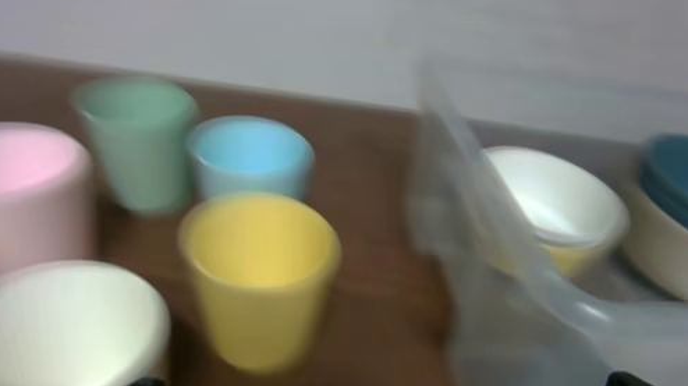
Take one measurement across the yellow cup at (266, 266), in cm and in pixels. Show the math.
Physical size ≈ 10.5 cm
Opposite edges: (244, 194), (296, 362)
Size in the image = √((296 − 244)² + (362 − 194)²) = 176 px
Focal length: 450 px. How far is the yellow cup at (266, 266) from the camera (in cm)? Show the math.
Distance = focal length × physical size ÷ size in the image = 450 × 10.5 ÷ 176 = 26.8 cm
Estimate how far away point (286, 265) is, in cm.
28.1
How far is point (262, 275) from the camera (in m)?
0.29
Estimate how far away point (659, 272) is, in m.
0.36
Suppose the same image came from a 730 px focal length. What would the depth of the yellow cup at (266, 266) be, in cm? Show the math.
Distance = focal length × physical size ÷ size in the image = 730 × 10.5 ÷ 176 = 43.6 cm
